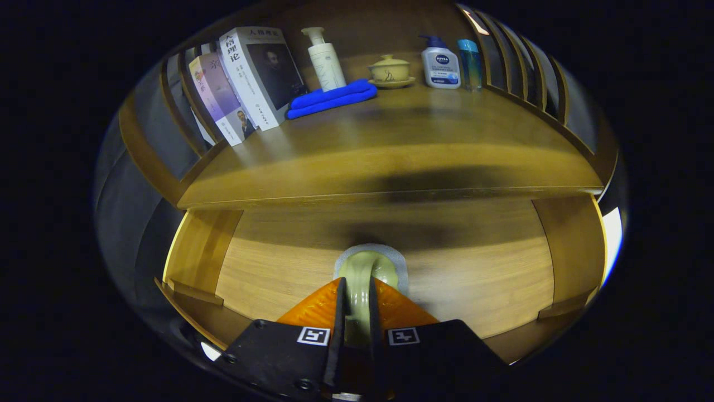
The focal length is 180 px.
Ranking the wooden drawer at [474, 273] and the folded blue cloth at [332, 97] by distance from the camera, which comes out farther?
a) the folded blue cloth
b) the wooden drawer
a
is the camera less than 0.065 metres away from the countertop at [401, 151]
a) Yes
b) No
b
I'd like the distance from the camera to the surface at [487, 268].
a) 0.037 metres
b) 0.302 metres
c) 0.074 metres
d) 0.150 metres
d
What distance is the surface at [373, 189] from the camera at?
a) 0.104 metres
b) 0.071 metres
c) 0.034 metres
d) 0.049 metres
a
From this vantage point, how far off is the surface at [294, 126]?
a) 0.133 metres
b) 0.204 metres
b
